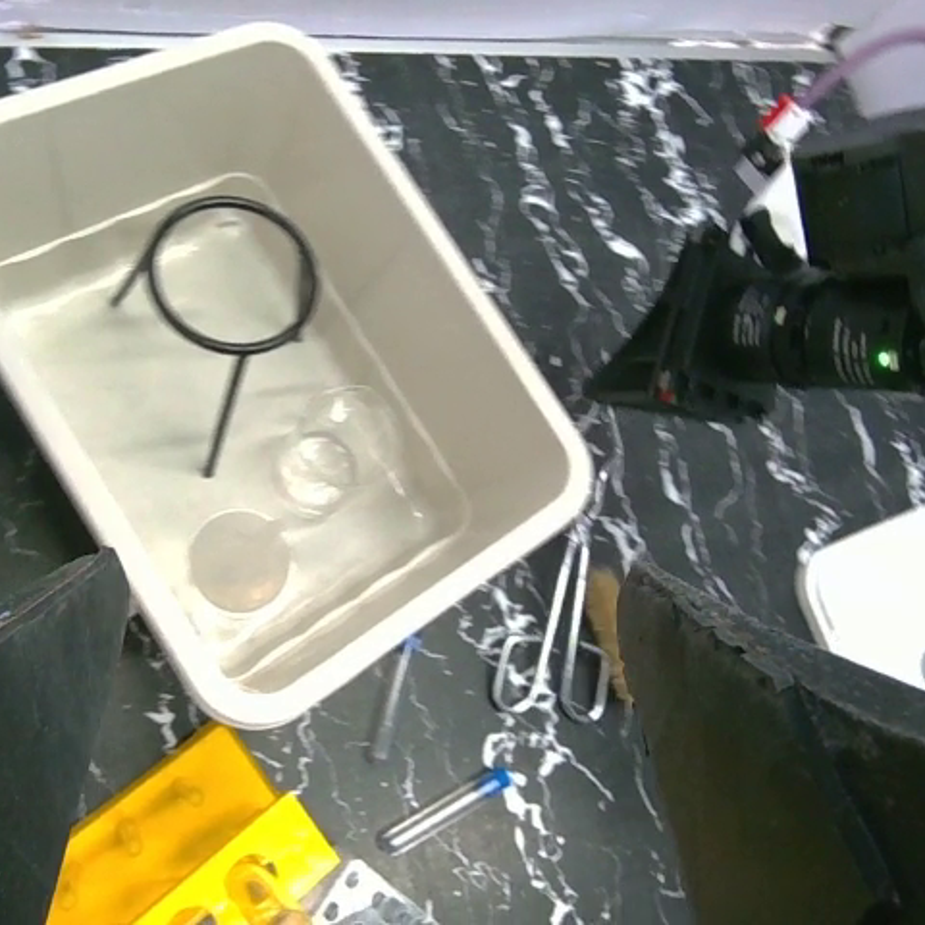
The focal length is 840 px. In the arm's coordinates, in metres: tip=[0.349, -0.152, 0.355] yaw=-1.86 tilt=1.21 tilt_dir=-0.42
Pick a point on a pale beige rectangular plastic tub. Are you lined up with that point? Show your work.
Pale beige rectangular plastic tub: at (37, 178)
Going straight down, the gripper lands at: (207, 658)
Gap right in the image ~ -0.090 m
Gap up in the image ~ 0.227 m
Image right, in the arm's axes = (cos(yaw), sin(yaw)) = (cos(-1.86), sin(-1.86)) = (-0.285, -0.958)
Image up, in the arm's axes = (-sin(yaw), cos(yaw)) = (0.958, -0.285)
Move = gap right * image right + gap up * image up = -0.090 * (-0.285, -0.958) + 0.227 * (0.958, -0.285) = (0.243, 0.022) m
Goal = tip + move = (0.349, -0.152) + (0.243, 0.022) = (0.592, -0.130) m
Length of the move = sqrt(0.243**2 + 0.022**2) = 0.244 m
Lined up (within 0.02 m)? 0.244 >= 0.02, so no
